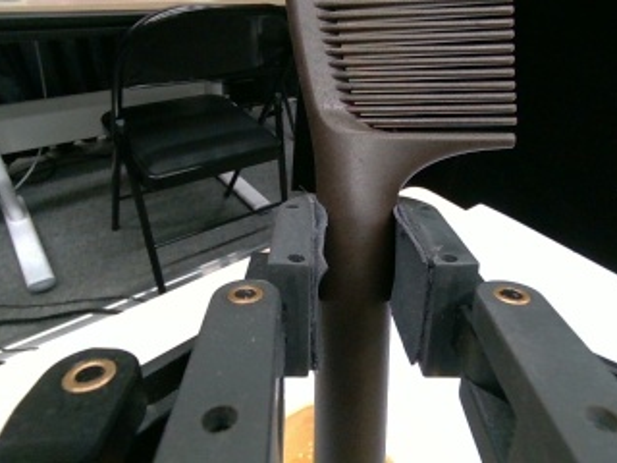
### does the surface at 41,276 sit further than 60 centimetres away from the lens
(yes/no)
yes

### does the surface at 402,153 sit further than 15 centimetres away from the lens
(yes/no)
no

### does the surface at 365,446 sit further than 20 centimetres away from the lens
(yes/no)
no

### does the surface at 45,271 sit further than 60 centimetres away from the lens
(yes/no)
yes

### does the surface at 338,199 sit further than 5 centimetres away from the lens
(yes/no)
yes

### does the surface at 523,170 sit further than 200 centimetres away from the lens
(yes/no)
no

